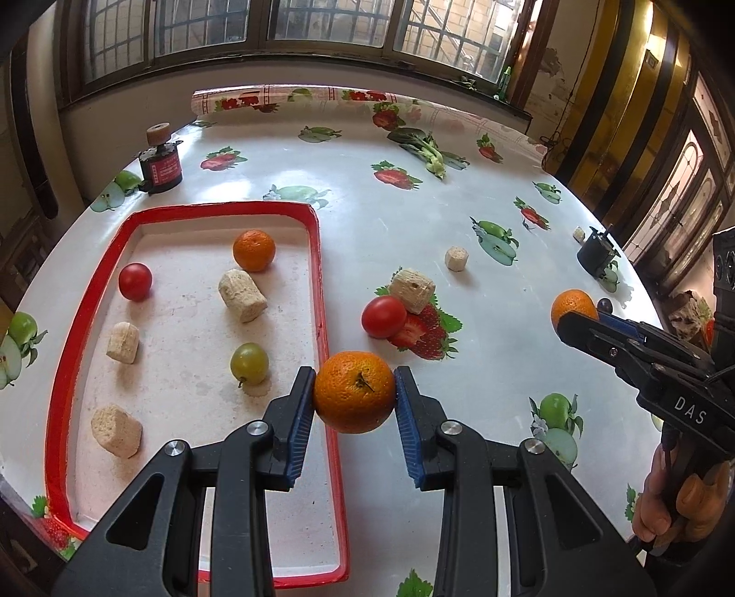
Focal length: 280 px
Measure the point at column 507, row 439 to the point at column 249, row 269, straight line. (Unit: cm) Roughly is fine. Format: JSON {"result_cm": 25}
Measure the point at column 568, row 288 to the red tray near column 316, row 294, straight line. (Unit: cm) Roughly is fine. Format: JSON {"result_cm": 35}
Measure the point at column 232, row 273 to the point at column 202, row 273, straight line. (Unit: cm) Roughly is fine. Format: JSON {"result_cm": 5}
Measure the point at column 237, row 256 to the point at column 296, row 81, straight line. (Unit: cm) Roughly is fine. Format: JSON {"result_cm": 125}
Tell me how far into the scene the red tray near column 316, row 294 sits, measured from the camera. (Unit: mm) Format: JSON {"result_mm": 211}
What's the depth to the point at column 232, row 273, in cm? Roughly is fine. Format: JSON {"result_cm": 20}
